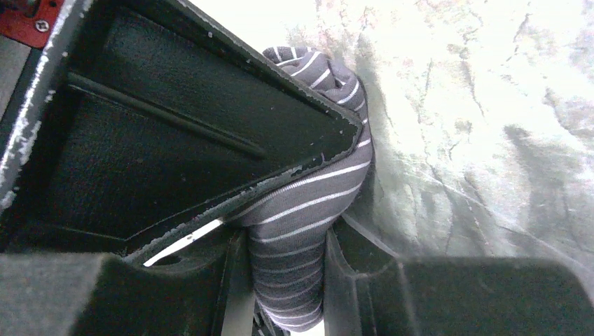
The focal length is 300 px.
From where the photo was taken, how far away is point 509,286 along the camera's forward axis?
0.103ft

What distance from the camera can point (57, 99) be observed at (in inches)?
2.39

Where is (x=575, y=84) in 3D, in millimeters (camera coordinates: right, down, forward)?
(51, -15, 57)

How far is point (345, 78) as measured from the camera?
3.87 inches

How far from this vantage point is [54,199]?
0.228 feet

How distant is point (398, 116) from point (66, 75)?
0.277 feet

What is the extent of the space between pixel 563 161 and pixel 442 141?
28 mm

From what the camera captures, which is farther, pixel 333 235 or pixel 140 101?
pixel 333 235

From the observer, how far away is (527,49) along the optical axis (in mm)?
61

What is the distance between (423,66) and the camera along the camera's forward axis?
8.1cm

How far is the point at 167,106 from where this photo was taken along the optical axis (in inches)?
2.90

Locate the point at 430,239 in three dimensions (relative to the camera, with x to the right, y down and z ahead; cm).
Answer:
(4.3, 2.4, 10.2)

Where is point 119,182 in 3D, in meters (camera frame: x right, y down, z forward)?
(-0.045, 0.004, 0.074)

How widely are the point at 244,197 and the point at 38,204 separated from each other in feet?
0.15

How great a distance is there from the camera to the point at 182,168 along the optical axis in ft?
0.26

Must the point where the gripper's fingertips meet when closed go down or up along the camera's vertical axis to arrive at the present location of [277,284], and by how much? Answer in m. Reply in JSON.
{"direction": "down", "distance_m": 0.018}

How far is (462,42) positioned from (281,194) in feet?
0.20

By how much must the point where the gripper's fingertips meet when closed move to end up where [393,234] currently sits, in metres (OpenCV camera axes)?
(0.041, 0.007, -0.032)

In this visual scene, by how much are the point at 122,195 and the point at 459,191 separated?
3.54 inches

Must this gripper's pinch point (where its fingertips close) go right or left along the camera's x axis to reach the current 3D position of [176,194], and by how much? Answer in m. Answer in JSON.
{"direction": "left", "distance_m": 0.028}

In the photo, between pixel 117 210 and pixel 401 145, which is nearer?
pixel 117 210

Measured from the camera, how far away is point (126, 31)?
6.6 cm

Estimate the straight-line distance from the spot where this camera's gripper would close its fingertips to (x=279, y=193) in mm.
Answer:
57

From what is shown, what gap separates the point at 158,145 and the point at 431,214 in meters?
0.08
